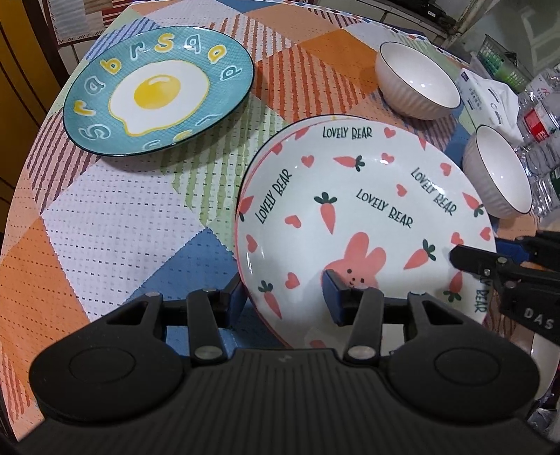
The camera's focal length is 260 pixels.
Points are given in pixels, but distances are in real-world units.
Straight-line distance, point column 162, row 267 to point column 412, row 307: 16.7 cm.
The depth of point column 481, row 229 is 16.7 cm.
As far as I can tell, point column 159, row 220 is 19.0 cm from the camera.
